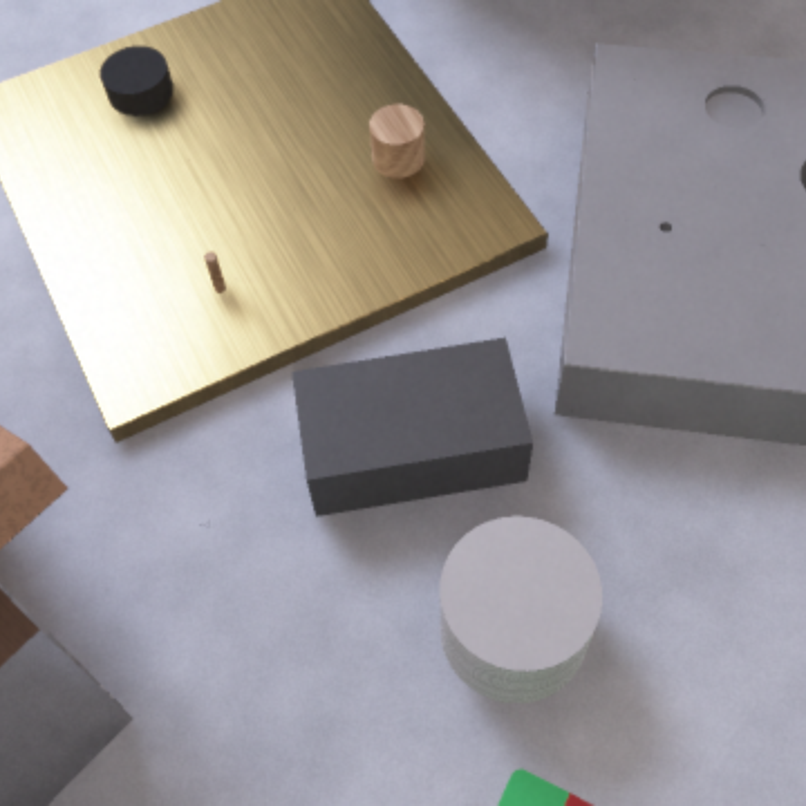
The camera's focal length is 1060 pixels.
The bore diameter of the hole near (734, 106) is 0.021 m.
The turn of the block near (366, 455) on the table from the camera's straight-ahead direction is 84 degrees.
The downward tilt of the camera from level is 60 degrees.
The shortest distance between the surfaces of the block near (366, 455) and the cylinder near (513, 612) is 0.025 m.
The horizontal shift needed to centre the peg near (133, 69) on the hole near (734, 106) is 0.227 m.
